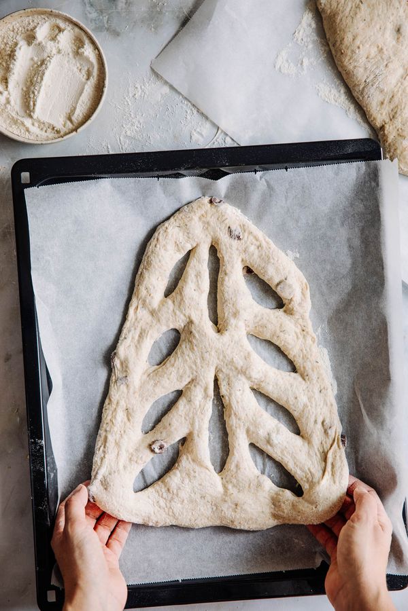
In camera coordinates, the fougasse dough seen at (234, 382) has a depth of 80.9 cm.
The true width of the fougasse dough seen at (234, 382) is 21.9 cm.
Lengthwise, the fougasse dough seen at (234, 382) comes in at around 32.5 cm.
